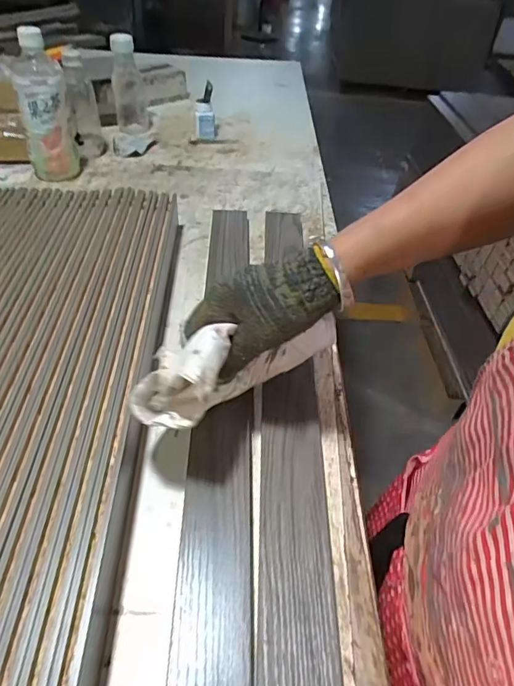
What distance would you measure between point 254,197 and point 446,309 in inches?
33.98

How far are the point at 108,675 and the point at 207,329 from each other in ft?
0.76

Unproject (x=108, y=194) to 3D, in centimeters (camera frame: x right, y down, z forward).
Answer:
(-20.1, -20.1, 65.3)

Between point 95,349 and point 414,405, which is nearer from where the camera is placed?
point 95,349

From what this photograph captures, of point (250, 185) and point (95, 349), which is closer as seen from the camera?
point (95, 349)

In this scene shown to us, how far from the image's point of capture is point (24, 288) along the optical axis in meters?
0.49

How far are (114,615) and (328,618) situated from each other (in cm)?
14.1

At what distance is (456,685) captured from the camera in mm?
212

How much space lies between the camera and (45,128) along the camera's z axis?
0.73 m

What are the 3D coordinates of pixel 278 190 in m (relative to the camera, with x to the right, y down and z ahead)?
(0.035, -0.244, 0.776)

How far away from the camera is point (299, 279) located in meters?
0.36

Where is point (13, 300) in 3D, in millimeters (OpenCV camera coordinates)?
(-241, -42, 479)

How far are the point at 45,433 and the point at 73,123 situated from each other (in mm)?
609

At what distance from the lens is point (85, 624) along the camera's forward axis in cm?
27.8

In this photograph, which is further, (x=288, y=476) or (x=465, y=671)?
(x=288, y=476)

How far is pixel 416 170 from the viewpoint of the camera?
86.70 inches

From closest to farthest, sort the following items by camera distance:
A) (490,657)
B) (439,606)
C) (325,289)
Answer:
1. (490,657)
2. (439,606)
3. (325,289)

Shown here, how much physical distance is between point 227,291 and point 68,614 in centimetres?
23.4

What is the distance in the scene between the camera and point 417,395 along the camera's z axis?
1650 mm

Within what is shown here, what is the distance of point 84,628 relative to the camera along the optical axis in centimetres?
27.6

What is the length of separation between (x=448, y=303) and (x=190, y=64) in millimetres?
1014

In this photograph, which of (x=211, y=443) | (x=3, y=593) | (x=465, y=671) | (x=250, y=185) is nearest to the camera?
(x=465, y=671)

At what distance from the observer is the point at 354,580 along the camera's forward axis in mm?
350
